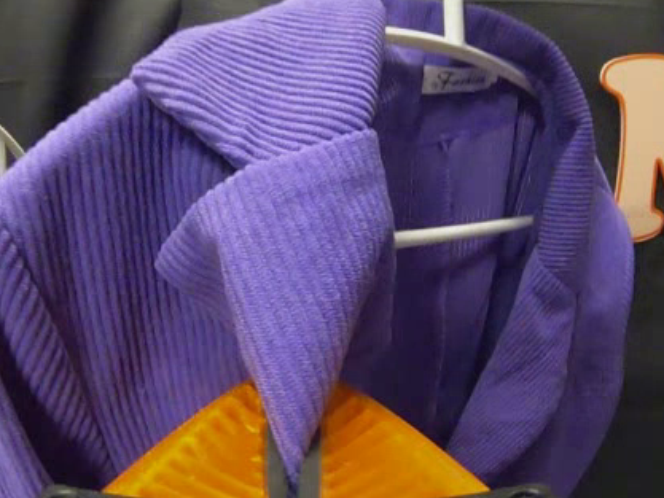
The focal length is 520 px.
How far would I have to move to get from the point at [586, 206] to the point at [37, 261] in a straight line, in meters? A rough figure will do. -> 0.25 m
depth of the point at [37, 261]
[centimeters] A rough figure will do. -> 13 cm
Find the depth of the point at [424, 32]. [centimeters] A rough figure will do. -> 22 cm
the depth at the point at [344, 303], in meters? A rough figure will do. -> 0.13 m
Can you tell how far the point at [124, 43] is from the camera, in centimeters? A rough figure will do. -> 65 cm
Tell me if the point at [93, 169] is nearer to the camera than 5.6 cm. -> No
